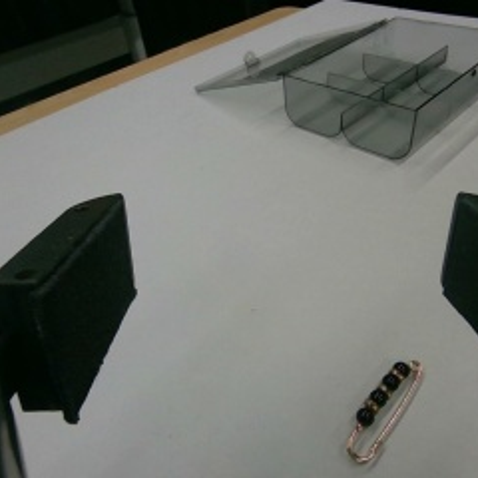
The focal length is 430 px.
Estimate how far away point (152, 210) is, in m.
0.316
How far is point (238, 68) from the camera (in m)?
0.499
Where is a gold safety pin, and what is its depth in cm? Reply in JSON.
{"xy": [403, 371], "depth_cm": 19.7}
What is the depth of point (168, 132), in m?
0.404
